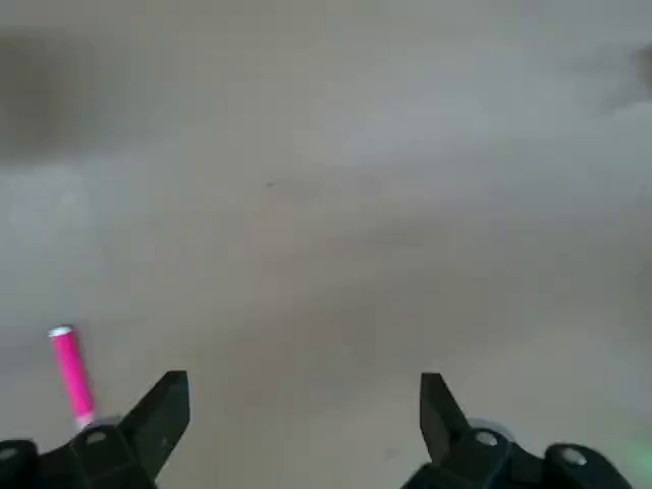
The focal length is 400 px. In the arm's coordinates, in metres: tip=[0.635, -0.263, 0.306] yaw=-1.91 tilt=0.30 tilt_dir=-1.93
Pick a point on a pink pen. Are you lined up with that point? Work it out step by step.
Pink pen: at (70, 372)
Where the gripper would land: (244, 260)
Error right in the image ≈ -0.183 m
Error up in the image ≈ -0.108 m
Image right, in the arm's axes = (cos(yaw), sin(yaw)) = (cos(-1.91), sin(-1.91)) = (-0.333, -0.943)
Image up, in the arm's axes = (-sin(yaw), cos(yaw)) = (0.943, -0.333)
Move = error right × image right + error up × image up = -0.183 × (-0.333, -0.943) + (-0.108) × (0.943, -0.333) = (-0.041, 0.209) m
New position = tip + move = (0.635, -0.263) + (-0.041, 0.209) = (0.594, -0.054) m
Length of the move = √((-0.041)² + 0.209²) = 0.213 m
Lined up (within 0.02 m)? 0.213 ≥ 0.02, so no
